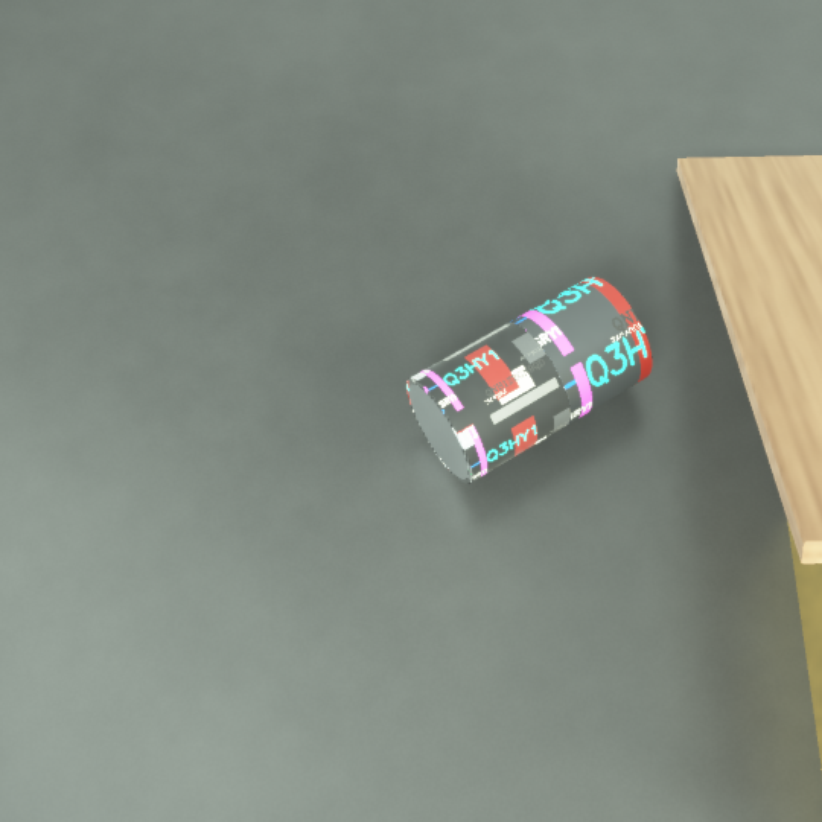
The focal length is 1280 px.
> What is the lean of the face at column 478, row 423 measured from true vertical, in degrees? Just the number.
48
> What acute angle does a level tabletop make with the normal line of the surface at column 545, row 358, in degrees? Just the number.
70
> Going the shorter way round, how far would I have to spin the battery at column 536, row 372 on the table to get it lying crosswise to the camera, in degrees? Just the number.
32
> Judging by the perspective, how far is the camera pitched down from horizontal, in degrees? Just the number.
57
